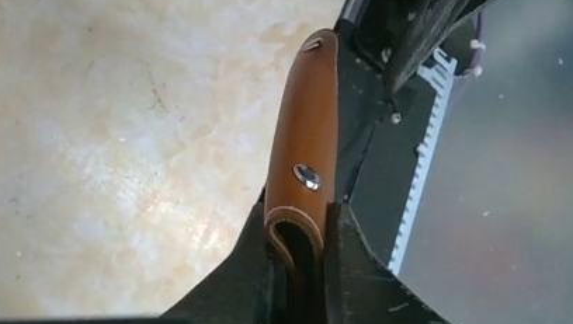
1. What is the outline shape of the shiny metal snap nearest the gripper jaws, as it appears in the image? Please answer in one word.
Oval
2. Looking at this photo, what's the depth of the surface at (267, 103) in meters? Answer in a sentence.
Judging by eye, the surface at (267, 103) is 0.435 metres from the camera.
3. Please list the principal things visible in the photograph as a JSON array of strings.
["brown leather item with metal snaps", "black gripper jaws", "pale toothed strip", "black panel", "mottled beige surface", "grey surface"]
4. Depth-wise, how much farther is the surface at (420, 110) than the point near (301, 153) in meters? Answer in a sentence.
Behind the point near (301, 153), at a greater camera distance, sits the surface at (420, 110), by 0.398 metres.
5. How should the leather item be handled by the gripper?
It should be held with gentle, even pressure so that the leather is not creased or scratched.
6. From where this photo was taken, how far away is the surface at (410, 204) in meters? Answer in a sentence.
In camera coordinates, the surface at (410, 204) has a depth of 0.492 metres.
